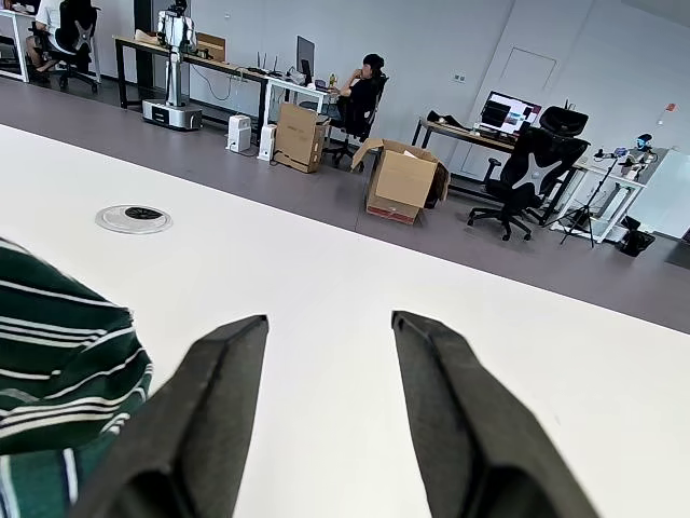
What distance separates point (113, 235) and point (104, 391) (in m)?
0.19

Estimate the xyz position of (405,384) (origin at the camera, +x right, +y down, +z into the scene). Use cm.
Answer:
(1.7, 2.7, 8.7)

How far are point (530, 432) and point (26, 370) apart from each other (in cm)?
18.3

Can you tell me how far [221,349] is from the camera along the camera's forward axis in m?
0.07

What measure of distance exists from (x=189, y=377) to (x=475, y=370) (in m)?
0.06

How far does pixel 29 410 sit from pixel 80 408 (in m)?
0.02

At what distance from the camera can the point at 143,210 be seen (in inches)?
13.26

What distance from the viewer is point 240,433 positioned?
75 mm

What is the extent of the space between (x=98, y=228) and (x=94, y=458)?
236 mm

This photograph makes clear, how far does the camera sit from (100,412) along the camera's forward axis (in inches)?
5.61

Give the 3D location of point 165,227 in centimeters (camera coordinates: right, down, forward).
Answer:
(-17.2, -5.5, 32.0)

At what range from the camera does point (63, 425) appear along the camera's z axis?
13.4 centimetres

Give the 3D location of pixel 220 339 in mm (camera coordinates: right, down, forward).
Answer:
(-29, 13, 78)

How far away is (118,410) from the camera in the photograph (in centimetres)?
14.5

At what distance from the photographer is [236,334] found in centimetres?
8.0

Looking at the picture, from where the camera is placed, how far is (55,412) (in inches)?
5.37

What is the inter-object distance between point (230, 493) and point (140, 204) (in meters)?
0.36

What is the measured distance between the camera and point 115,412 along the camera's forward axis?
0.473 feet
